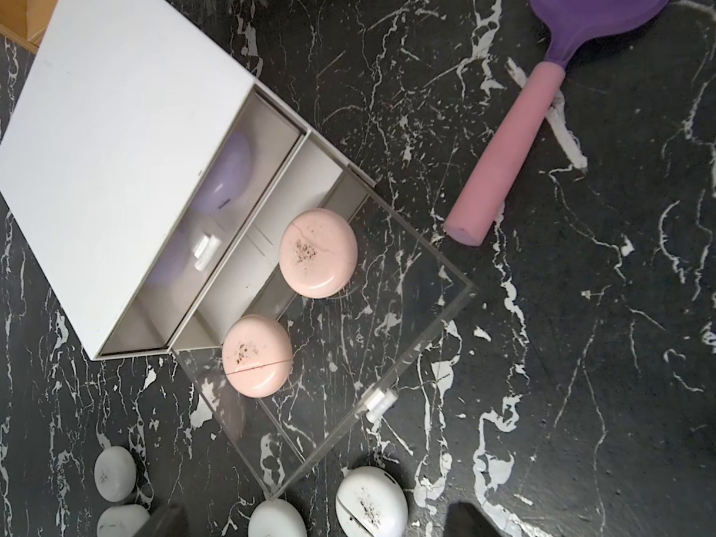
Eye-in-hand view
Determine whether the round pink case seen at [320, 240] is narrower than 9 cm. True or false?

True.

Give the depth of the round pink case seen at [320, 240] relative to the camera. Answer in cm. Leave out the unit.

22.6

